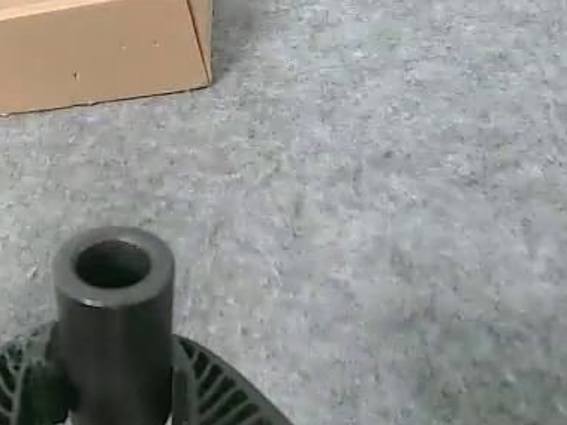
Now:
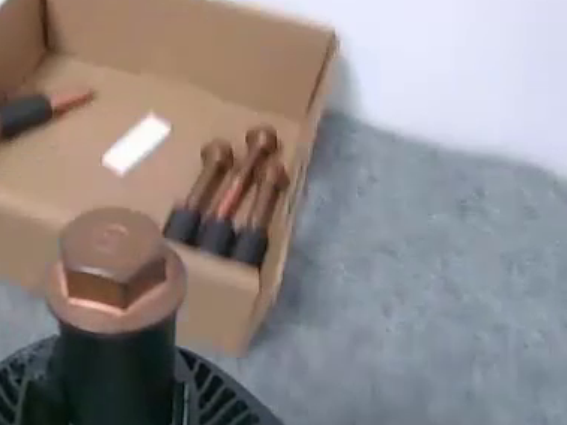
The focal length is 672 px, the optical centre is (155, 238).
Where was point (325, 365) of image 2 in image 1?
[294, 62]
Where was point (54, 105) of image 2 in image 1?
out of view
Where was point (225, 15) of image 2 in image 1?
out of view
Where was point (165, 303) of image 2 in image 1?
moved
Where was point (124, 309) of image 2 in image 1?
moved
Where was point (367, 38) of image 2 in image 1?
out of view
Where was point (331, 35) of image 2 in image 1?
out of view
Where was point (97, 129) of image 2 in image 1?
out of view
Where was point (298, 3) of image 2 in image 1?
out of view
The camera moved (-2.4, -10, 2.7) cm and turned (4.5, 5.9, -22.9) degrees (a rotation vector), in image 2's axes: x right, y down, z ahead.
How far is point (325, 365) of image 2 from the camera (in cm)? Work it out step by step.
Match in image 1: (294, 62)
Lens distortion: small
With the camera's turn undone = (294, 62) rotated by (-4.5, -5.9, 22.9) degrees = (268, 171)
Parallax in y = 171 - 365 = -194 px
Pixels from centre = 171 - 238 = -67 px
Depth = (focal length * move down - pixels from centre * move ahead) / parallax = (672 * (-10) - (-67) * 2.7) / (-194) = (-6720 - (-180.9)) / (-194) = -6539.1 / (-194) = 33.7 cm
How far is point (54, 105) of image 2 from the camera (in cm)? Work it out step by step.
Match in image 1: out of view, so can't triangulate
Depth by eye: about 41.6 cm
